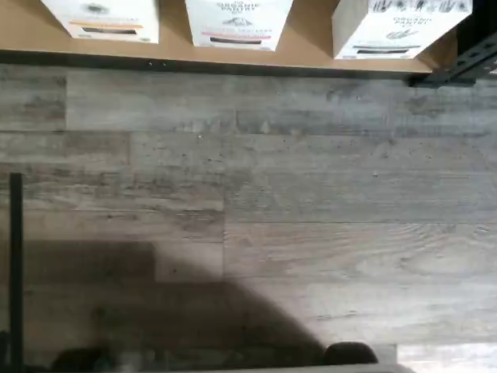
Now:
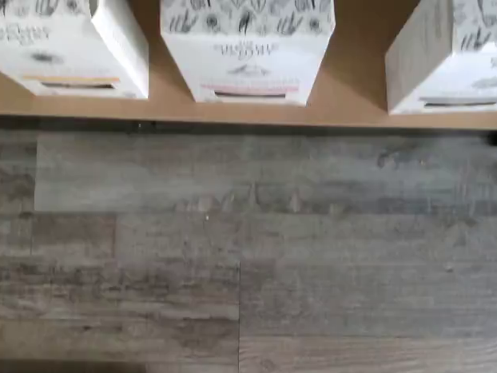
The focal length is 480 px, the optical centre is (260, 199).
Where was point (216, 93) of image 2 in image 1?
[211, 39]
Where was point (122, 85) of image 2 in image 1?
[143, 31]
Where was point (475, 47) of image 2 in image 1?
[382, 9]
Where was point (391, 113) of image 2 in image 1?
[335, 58]
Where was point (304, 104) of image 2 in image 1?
[273, 50]
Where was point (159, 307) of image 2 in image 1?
[164, 202]
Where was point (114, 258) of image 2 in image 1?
[129, 165]
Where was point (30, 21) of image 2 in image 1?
out of view
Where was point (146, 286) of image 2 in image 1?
[154, 186]
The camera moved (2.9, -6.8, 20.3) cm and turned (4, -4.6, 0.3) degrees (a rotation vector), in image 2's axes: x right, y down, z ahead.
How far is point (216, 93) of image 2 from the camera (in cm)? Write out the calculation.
Same point in image 1: (211, 39)
Lens distortion: small
Corrected for the turn = (211, 39) rotated by (-4, 4.6, -0.3) degrees = (250, 76)
Disparity in x = 250 - 216 = 34 px
Pixels from centre = 250 - 260 = -10 px
Depth = (focal length * move right - pixels from centre * move ahead) / disparity = (480 * 2.9 - (-10) * 20.3) / 34 = (1392 - (-203)) / 34 = 1595 / 34 = 46.9 cm
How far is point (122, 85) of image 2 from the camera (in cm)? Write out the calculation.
Same point in image 1: (143, 31)
Lens distortion: small
Corrected for the turn = (143, 31) rotated by (-4, 4.6, -0.3) degrees = (184, 71)
Disparity in x = 184 - 122 = 62 px
Pixels from centre = 184 - 260 = -76 px
Depth = (focal length * move right - pixels from centre * move ahead) / disparity = (480 * 2.9 - (-76) * 20.3) / 62 = (1392 - (-1542.8)) / 62 = 2934.8 / 62 = 47.3 cm
